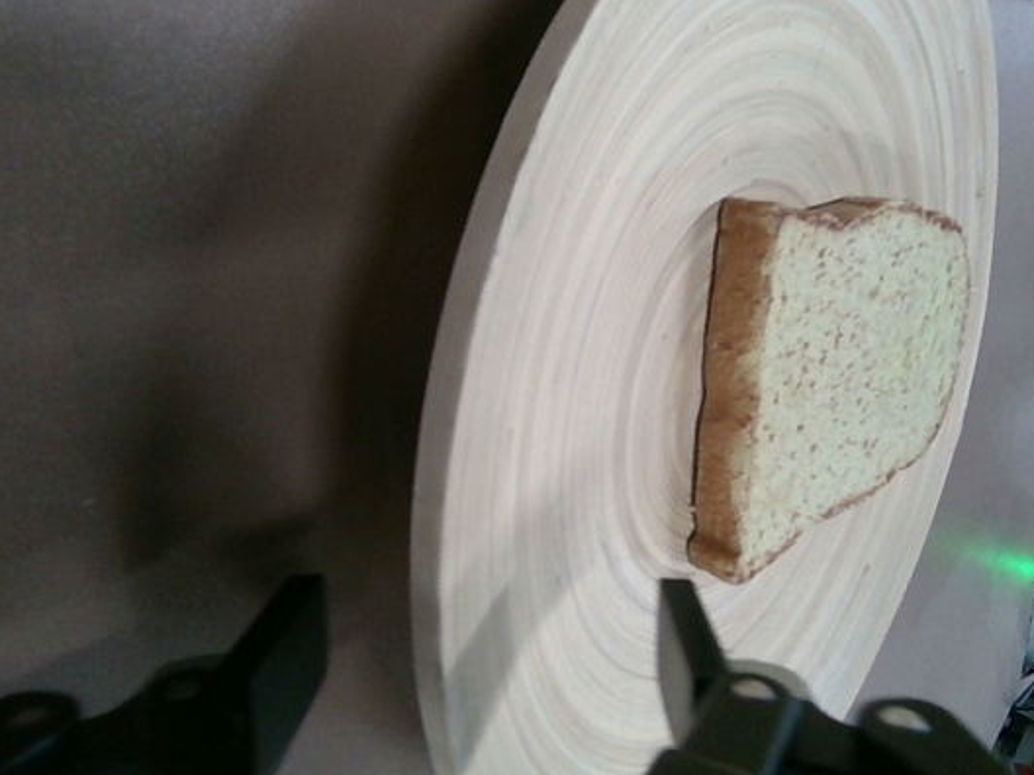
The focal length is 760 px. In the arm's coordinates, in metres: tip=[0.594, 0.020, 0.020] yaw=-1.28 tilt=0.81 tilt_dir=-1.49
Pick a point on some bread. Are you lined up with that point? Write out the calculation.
Bread: at (835, 372)
Spot straight below the gripper: (489, 637)
Offset right in the picture ≈ 0.148 m
Offset up in the picture ≈ 0.031 m
Picture right, in the arm's axes = (cos(yaw), sin(yaw)) = (cos(-1.28), sin(-1.28)) = (0.287, -0.958)
Picture up, in the arm's axes = (-sin(yaw), cos(yaw)) = (0.958, 0.287)
Move = offset right × picture right + offset up × picture up = 0.148 × (0.287, -0.958) + 0.031 × (0.958, 0.287) = (0.072, -0.133) m
Target = tip + move = (0.594, 0.020) + (0.072, -0.133) = (0.666, -0.113) m
Length of the move = √(0.072² + (-0.133)²) = 0.151 m
Lined up (within 0.02 m)? 0.151 ≥ 0.02, so no
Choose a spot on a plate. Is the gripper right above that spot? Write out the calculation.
Plate: at (610, 364)
Spot straight below the gripper: (489, 637)
Offset right in the picture ≈ 0.051 m
Offset up in the picture ≈ 0.049 m
Picture right, in the arm's axes = (cos(yaw), sin(yaw)) = (cos(-1.28), sin(-1.28)) = (0.287, -0.958)
Picture up, in the arm's axes = (-sin(yaw), cos(yaw)) = (0.958, 0.287)
Move = offset right × picture right + offset up × picture up = 0.051 × (0.287, -0.958) + 0.049 × (0.958, 0.287) = (0.062, -0.035) m
Target = tip + move = (0.594, 0.020) + (0.062, -0.035) = (0.656, -0.015) m
Length of the move = √(0.062² + (-0.035)²) = 0.071 m
Lined up (within 0.02 m)? 0.071 ≥ 0.02, so no
